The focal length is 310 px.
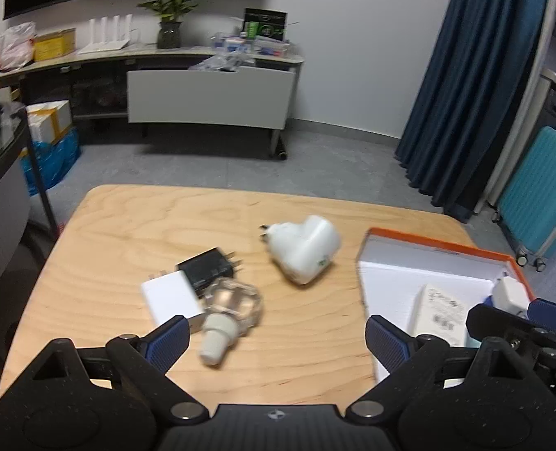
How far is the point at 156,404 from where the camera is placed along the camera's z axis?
5.8cm

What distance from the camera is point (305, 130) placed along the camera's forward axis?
1653 millimetres

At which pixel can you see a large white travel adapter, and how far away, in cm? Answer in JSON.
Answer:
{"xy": [304, 248], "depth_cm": 27.9}

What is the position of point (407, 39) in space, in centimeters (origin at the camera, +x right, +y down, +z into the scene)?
(66.1, -97.4, 126.4)

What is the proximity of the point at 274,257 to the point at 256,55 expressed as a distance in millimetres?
1031

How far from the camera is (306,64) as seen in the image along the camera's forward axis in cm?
139.4

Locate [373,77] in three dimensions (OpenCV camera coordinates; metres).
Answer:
(0.506, -0.797, 1.439)

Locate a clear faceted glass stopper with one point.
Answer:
(231, 309)

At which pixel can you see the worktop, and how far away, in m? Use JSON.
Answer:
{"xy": [115, 224], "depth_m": 0.322}

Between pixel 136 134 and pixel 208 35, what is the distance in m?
0.594

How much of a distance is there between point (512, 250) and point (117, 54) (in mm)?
1964

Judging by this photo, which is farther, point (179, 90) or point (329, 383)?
point (179, 90)

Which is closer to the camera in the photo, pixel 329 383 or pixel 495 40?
pixel 329 383

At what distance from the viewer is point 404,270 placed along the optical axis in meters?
0.337

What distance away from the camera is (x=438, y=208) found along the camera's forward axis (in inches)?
51.01

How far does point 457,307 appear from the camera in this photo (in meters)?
0.270

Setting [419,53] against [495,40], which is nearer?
[495,40]

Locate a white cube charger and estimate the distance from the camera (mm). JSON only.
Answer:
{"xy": [171, 297], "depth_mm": 231}

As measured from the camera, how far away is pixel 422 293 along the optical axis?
28.1 cm

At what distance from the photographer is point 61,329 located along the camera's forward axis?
206 millimetres

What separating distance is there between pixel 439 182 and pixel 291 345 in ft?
4.359

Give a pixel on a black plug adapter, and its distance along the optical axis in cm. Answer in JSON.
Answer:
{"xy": [208, 266], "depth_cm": 27.2}
